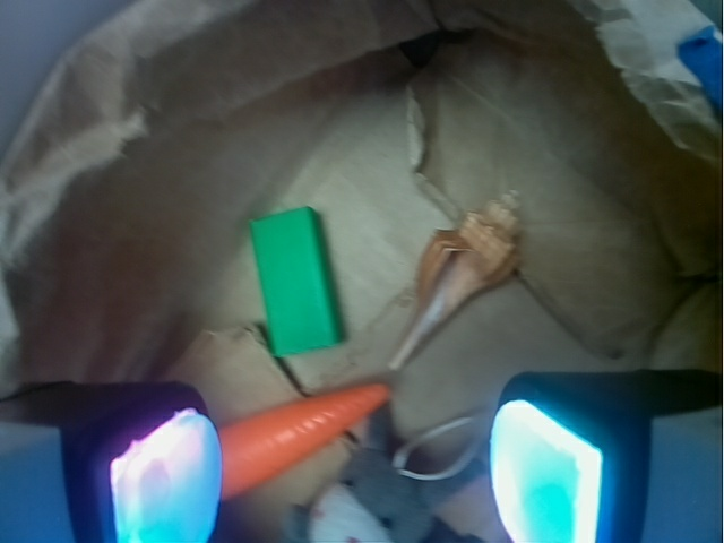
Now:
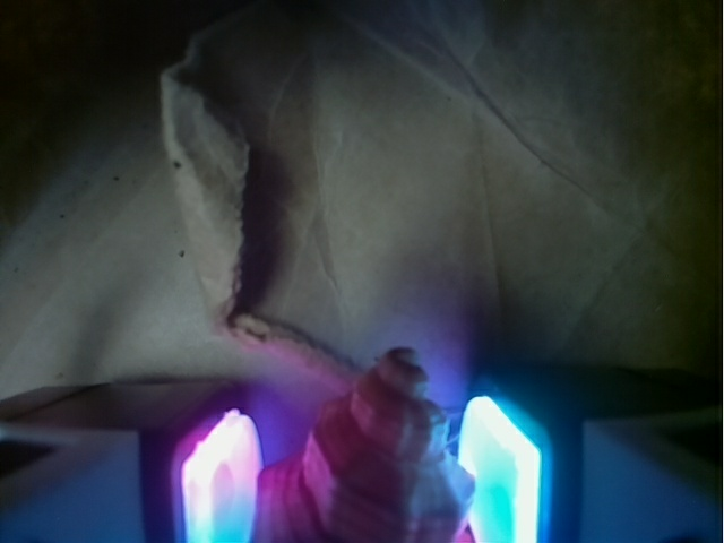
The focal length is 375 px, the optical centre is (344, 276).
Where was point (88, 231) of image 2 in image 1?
[344, 155]
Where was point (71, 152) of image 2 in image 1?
[338, 123]
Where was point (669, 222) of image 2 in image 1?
[579, 159]
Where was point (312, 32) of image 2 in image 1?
[439, 80]
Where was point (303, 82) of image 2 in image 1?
[434, 100]
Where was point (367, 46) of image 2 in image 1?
[460, 87]
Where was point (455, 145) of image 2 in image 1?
[492, 127]
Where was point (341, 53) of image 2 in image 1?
[449, 89]
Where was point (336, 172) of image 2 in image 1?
[445, 136]
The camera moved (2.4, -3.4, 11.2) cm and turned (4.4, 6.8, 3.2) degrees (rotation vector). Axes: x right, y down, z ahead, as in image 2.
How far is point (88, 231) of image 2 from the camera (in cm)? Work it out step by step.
Same point in image 1: (344, 155)
Lens distortion: too large to triangulate
Depth by eye ≈ 6.7 cm
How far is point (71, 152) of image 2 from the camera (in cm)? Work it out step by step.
Same point in image 1: (338, 123)
Lens distortion: too large to triangulate
Depth by eye ≈ 6.6 cm
